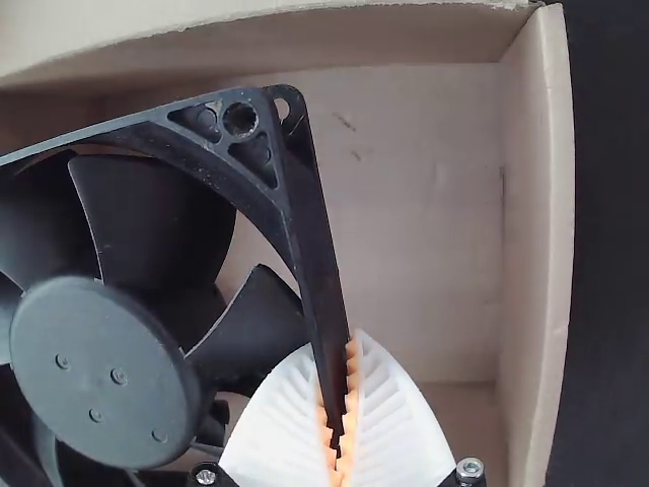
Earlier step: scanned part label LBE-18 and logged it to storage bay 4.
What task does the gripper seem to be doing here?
Picking or placing a part in a box
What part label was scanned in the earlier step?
The scanned part label was LBE-18.
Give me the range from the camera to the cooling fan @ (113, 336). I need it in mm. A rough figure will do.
about 120 millimeters
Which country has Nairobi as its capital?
Kenya
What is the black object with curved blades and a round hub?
A cooling fan
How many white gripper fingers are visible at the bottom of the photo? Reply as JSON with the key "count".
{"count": 2}
